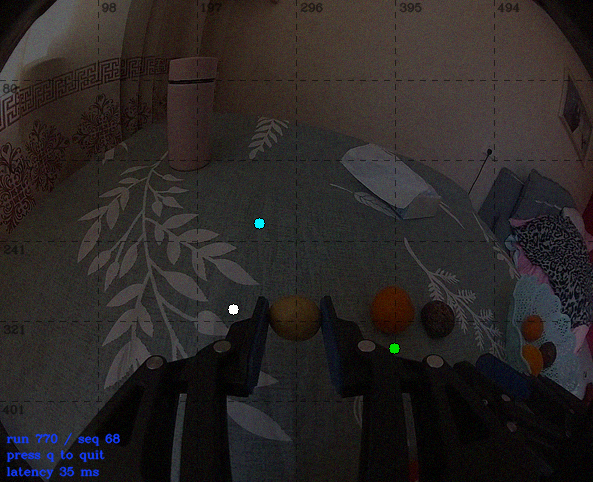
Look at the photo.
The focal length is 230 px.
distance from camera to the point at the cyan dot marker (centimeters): 23
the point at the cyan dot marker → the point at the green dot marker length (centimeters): 17
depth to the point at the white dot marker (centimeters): 16
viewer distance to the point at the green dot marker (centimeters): 16
